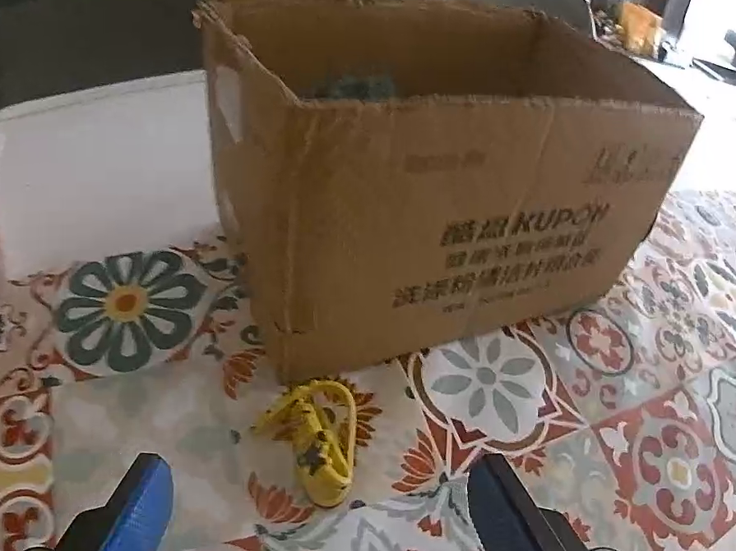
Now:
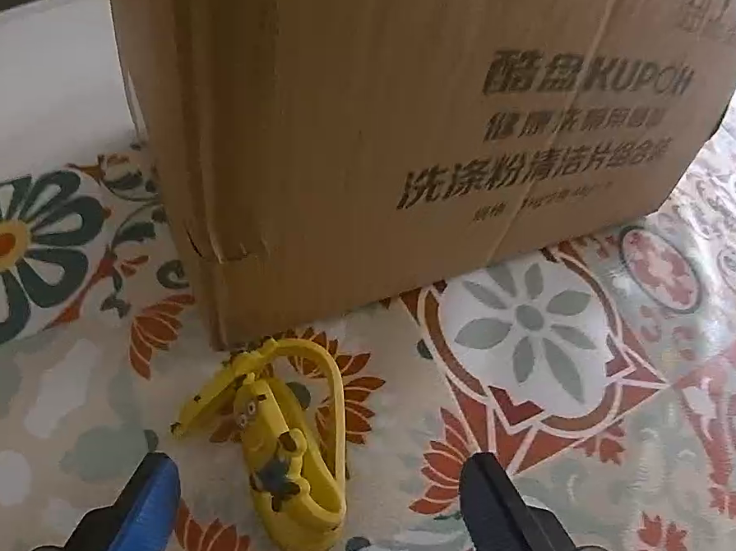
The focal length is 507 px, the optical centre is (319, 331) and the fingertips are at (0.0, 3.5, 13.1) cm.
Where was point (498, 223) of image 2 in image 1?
[463, 313]
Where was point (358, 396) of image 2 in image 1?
[365, 418]
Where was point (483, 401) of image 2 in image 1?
[446, 427]
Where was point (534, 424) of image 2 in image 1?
[479, 444]
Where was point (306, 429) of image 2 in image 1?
[332, 432]
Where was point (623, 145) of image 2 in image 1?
[554, 259]
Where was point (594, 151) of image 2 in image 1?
[529, 266]
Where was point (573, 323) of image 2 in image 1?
[517, 380]
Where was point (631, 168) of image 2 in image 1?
[565, 272]
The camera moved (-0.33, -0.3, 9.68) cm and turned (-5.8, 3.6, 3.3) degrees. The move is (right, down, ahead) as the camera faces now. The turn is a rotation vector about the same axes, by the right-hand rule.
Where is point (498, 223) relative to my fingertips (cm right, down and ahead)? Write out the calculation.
Same point in image 1: (463, 313)
Lens distortion: too large to triangulate
Depth ≈ 15.6 cm
Right of the camera ≈ 5.9 cm
Down from the camera ≈ -3.5 cm
From the fingertips = (right, down, depth) - fingertips = (5.9, -3.5, 15.6) - (0.0, 3.5, 13.1) = (5.9, -7.0, 2.5) cm
Between the fingers? no
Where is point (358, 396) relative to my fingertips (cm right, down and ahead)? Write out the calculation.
Same point in image 1: (365, 418)
Lens distortion: small
Corrected for the turn = (365, 418) rotated by (5.8, -3.6, -3.3) degrees = (336, 364)
Disparity in y = 364 - 396 = -32 px
Pixels from centre = 364 - 331 = 33 px
Depth = (focal length · move down - pixels from centre · move ahead) / disparity = (507 · (-0.3) - 33 · 9.68) / (-32) = (-152.1 - 319.44) / (-32) = -471.54 / (-32) = 14.7 cm
Right of the camera = (x - centre x) · depth / focal length = (358 - 319) · 14.7 / 507 = 1.1 cm
Down from the camera = (y - centre y) · depth / focal length = (396 - 331) · 14.7 / 507 = 1.9 cm
From the fingertips = (right, down, depth) - fingertips = (1.1, 1.9, 14.7) - (0.0, 3.5, 13.1) = (1.1, -1.6, 1.6) cm
Between the fingers? no
